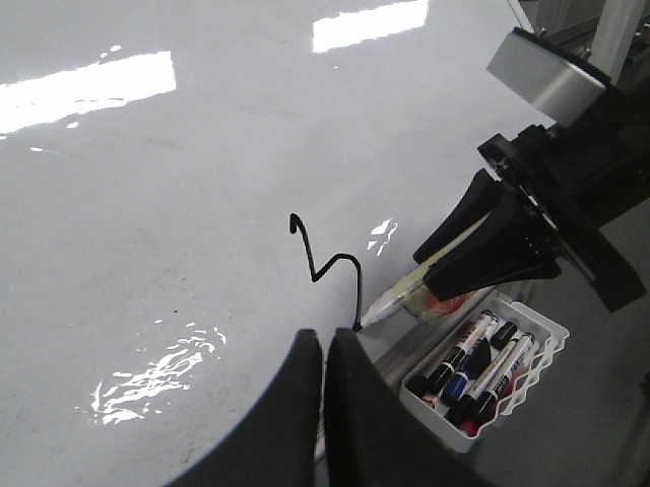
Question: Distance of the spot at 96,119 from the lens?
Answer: It's about 273 mm away.

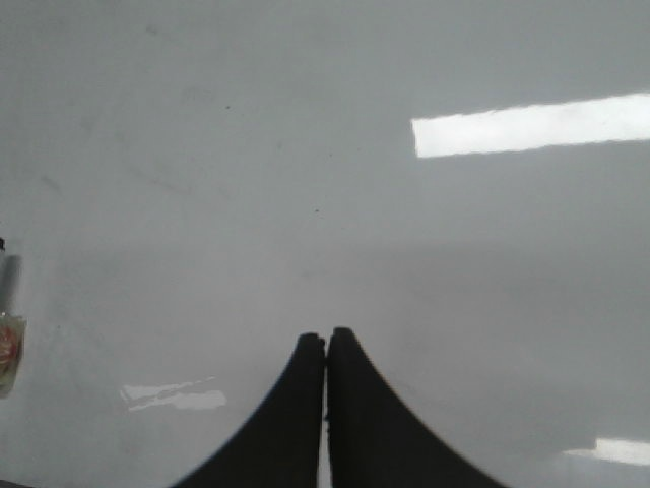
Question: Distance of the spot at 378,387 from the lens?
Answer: It's about 87 mm away.

